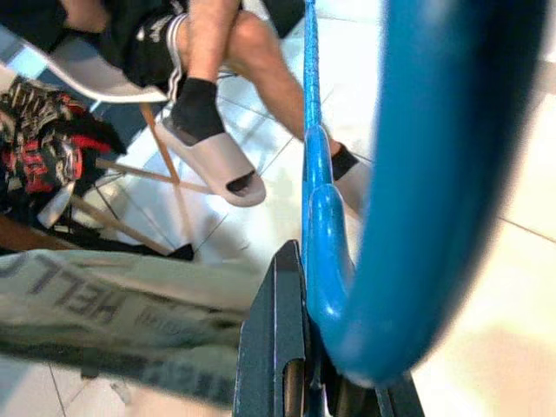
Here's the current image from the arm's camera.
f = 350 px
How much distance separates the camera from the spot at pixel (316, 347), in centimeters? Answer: Roughly 6.8 centimeters.
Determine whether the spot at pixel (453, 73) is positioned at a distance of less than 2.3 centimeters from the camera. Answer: No
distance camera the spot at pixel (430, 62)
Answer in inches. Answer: Around 1.6 inches.
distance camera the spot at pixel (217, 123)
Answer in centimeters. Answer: It's about 73.0 centimeters away.
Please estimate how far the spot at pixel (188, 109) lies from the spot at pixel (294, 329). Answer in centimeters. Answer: Best guess: 71.2 centimeters.
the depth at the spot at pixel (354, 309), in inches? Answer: About 2.1 inches.
